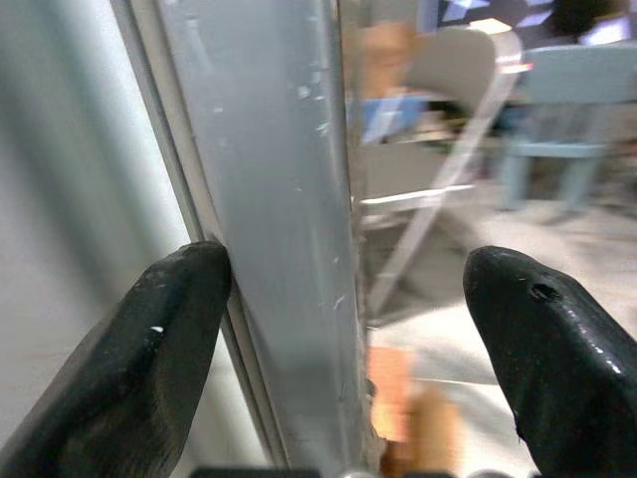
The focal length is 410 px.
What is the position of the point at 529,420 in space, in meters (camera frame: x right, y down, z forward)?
(0.038, 0.033, 0.074)

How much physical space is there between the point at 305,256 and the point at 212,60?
0.05 meters

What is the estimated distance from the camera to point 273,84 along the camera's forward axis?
76mm

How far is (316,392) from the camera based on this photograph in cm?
11.9

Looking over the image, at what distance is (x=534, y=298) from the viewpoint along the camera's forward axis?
7.3 centimetres

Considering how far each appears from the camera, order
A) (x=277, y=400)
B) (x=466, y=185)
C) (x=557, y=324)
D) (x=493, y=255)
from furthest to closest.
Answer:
(x=466, y=185) → (x=277, y=400) → (x=493, y=255) → (x=557, y=324)

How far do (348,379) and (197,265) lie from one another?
0.06 metres

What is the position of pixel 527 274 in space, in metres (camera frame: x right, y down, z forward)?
(0.041, 0.007, 0.079)

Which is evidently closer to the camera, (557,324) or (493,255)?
(557,324)

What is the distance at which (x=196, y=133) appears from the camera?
8.1 centimetres

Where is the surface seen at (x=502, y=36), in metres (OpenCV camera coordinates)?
(0.397, -0.445, 0.871)

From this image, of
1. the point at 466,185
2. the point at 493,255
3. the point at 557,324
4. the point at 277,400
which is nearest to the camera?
the point at 557,324

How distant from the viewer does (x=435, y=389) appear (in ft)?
2.93

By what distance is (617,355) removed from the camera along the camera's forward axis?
0.06 meters

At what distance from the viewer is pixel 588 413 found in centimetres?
6.0

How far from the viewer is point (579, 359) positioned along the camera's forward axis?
0.06 m

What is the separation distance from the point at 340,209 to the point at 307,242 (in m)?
0.01

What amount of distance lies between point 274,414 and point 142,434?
72mm

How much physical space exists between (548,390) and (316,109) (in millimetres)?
66

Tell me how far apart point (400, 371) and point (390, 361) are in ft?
0.09

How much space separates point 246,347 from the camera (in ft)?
0.37

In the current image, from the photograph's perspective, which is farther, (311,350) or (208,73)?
(311,350)
